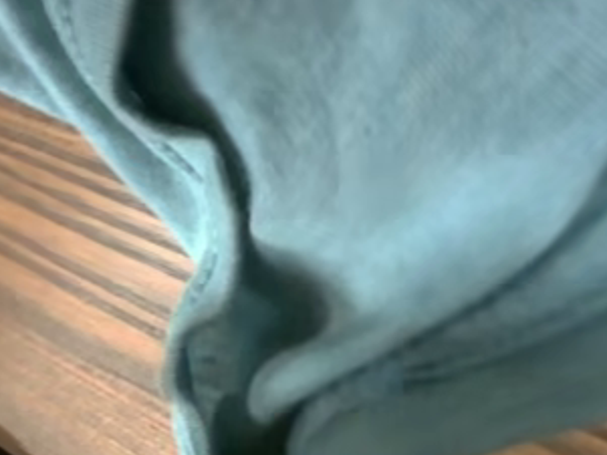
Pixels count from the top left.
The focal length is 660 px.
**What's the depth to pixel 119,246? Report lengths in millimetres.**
157 mm

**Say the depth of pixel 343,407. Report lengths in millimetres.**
106 mm

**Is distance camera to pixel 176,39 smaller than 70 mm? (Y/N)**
N

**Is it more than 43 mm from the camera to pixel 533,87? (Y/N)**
Y

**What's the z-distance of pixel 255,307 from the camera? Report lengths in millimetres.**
110 mm

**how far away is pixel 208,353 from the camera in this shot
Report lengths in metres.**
0.112 m

